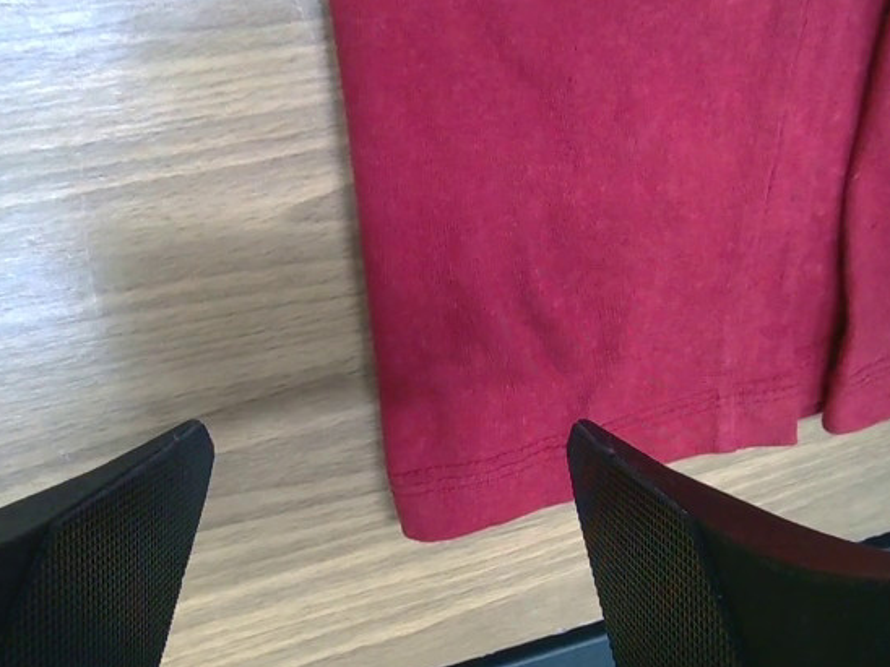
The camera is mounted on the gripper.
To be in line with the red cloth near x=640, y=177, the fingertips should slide 6.8 centimetres to the right.
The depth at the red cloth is 17.1 centimetres.
